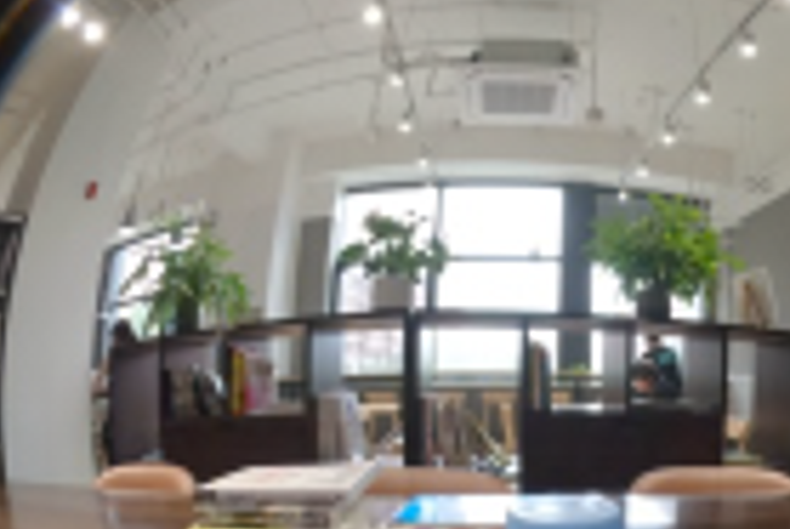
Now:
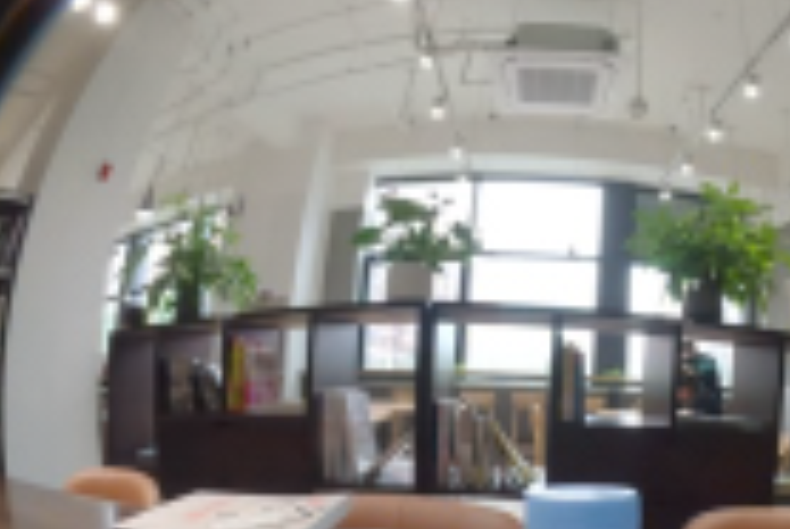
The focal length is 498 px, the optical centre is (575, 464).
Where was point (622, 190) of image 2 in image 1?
[582, 191]
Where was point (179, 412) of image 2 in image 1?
[183, 417]
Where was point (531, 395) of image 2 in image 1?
[500, 394]
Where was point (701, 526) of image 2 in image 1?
[646, 482]
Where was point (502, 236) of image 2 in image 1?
[468, 240]
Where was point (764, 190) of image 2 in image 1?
[719, 186]
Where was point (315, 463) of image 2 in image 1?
[312, 456]
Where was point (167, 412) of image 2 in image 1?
[171, 418]
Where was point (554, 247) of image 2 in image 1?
[517, 250]
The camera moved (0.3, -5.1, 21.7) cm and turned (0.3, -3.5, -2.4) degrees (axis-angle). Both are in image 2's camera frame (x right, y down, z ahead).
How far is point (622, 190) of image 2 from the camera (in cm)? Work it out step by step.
Same point in image 1: (582, 191)
Lens distortion: too large to triangulate
Depth by eye ≈ 580.0 cm
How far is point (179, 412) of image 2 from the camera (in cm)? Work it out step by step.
Same point in image 1: (183, 417)
Lens distortion: too large to triangulate
Depth by eye ≈ 135.1 cm
